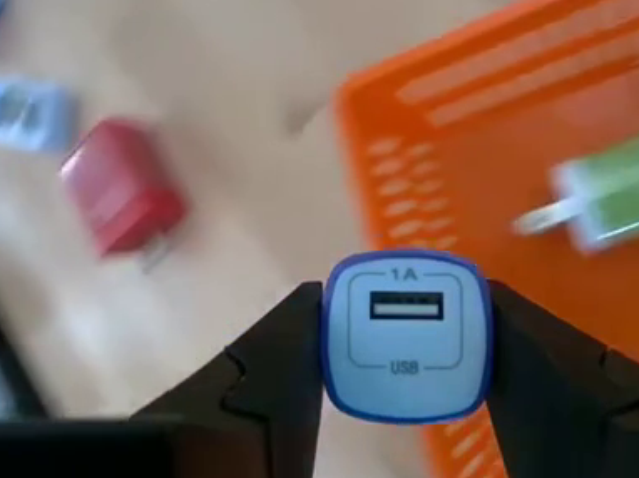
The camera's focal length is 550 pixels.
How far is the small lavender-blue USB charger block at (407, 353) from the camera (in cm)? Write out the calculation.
True size: about 2.8 cm
Opposite edges: (407, 251), (407, 423)
Size in pixels = 423 - 251 = 172 px
Depth = focal length * true size / size in pixels = 550 * 2.8 / 172 = 9.0 cm
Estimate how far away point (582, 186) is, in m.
0.160
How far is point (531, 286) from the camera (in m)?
0.197
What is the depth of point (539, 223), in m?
0.184
